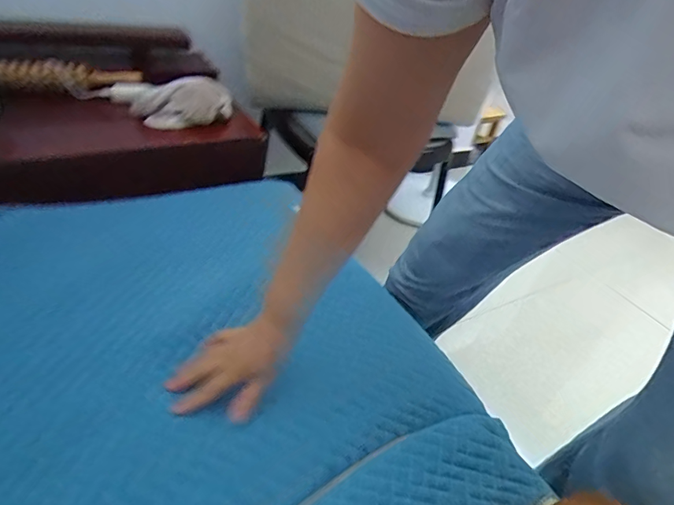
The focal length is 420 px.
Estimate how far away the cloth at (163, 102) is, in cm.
94.5
